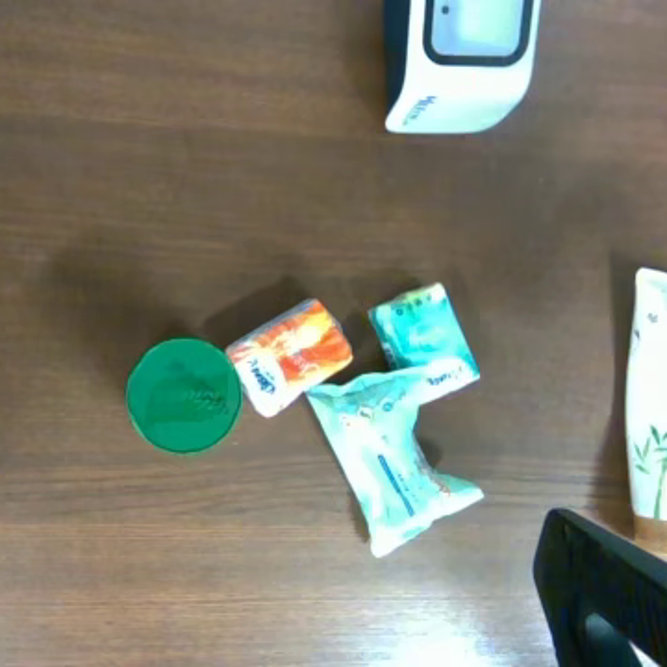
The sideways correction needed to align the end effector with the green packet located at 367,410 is 0.081 m to the right.
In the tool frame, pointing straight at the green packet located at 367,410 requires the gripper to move down.
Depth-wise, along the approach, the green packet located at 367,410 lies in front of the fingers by 0.267 m.
